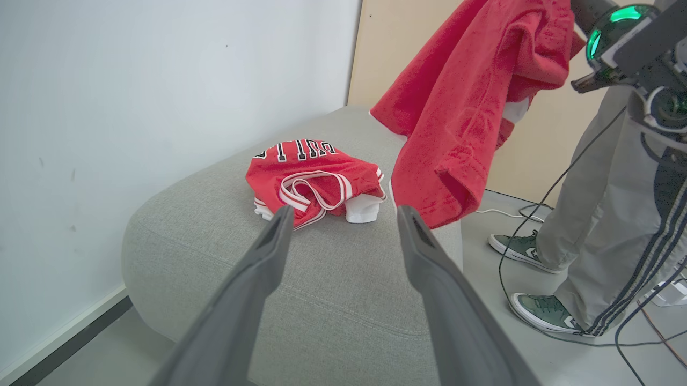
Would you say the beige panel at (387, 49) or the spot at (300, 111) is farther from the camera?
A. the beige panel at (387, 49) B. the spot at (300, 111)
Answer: A
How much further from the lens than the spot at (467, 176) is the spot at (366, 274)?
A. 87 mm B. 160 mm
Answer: B
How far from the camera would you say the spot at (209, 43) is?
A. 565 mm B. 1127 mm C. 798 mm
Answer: A
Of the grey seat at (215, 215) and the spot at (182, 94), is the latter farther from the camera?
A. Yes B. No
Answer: A
